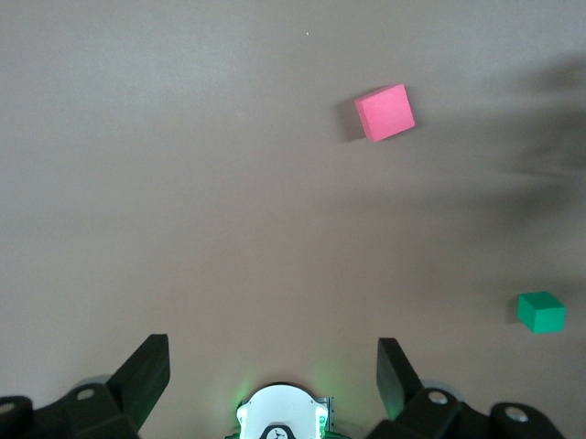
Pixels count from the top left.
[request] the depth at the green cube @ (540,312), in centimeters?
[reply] 59.3
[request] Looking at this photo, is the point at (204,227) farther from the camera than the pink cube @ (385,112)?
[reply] yes
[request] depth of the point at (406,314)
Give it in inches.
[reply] 25.8
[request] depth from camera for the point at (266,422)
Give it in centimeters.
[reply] 65.8
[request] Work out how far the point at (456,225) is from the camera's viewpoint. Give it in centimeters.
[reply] 59.4
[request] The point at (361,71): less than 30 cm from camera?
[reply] no
